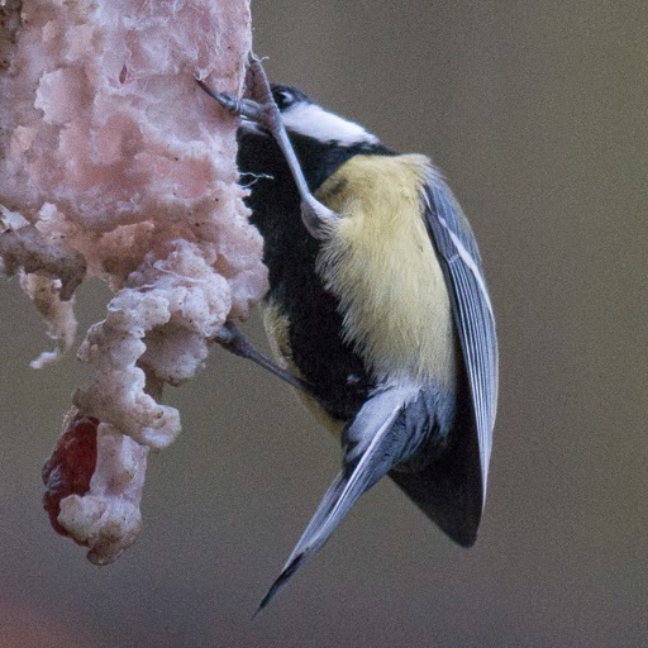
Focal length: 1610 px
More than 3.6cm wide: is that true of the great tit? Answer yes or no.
yes
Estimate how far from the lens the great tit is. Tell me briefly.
Somewhere near 33.7cm.
